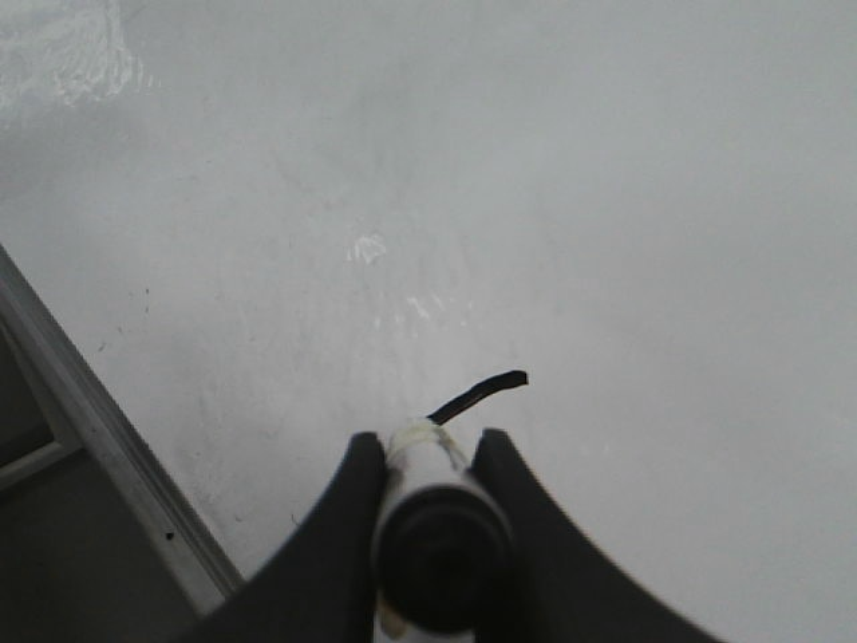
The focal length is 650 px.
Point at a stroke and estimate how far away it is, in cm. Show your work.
Location: (478, 395)
Edge pixels: (427, 418), (527, 372)
Apparent span = √((527 - 427)² + (418 - 372)²) = 110 px
Actual span ≈ 3.3 cm
Depth = focal length · actual span / apparent span = 650 · 3.3 / 110 = 19.5 cm
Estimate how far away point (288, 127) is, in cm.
24.0
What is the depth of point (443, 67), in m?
0.21
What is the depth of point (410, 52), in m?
0.22
